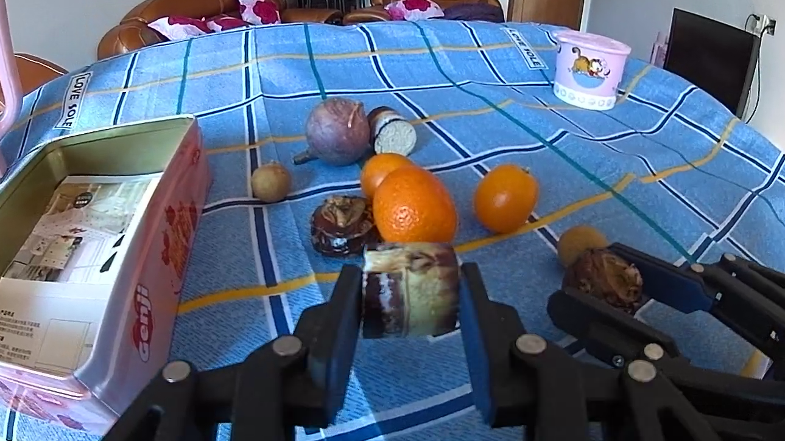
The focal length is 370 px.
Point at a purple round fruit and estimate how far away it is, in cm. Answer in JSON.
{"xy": [337, 133], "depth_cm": 24.0}
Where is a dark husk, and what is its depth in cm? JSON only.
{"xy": [341, 225], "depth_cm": 18.1}
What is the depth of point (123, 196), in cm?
21.1
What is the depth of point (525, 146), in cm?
30.3
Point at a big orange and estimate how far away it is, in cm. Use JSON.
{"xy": [414, 204], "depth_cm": 17.1}
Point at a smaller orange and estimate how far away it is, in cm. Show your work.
Location: (506, 197)
Opposite edges: (489, 230), (520, 167)
Span in pixels = √((520 - 489)² + (230 - 167)²) = 70 px
Real span ≈ 4.0 cm
Depth = focal length · real span / span in pixels = 370 · 4.0 / 70 = 21.1 cm
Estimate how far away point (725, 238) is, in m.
0.210
